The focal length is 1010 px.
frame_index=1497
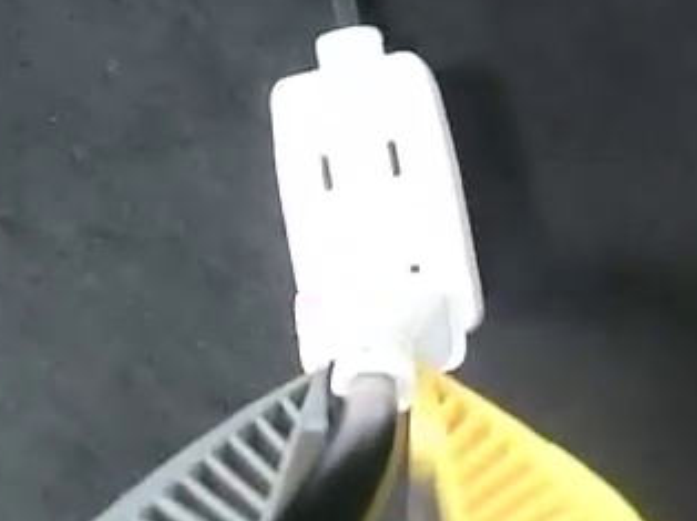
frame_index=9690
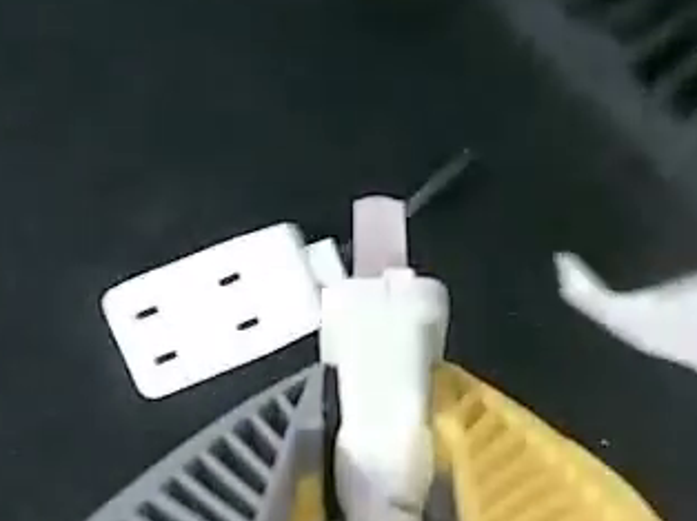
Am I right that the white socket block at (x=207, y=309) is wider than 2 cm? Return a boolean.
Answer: true
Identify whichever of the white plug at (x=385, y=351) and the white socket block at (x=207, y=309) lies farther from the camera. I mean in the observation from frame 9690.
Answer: the white socket block
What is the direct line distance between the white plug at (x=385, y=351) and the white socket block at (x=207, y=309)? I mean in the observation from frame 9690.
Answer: 13.9 cm
